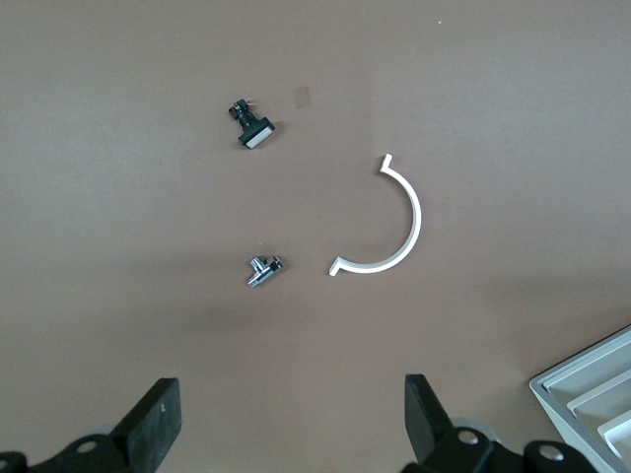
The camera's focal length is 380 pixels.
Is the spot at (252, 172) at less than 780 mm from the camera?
yes

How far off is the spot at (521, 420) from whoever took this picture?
Its depth is about 612 mm.

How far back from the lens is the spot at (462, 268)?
It's 575 mm away.

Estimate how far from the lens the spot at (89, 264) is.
I'd say 599 mm.

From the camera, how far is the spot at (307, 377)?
Around 614 mm.

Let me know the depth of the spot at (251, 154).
It's roughly 561 mm from the lens.

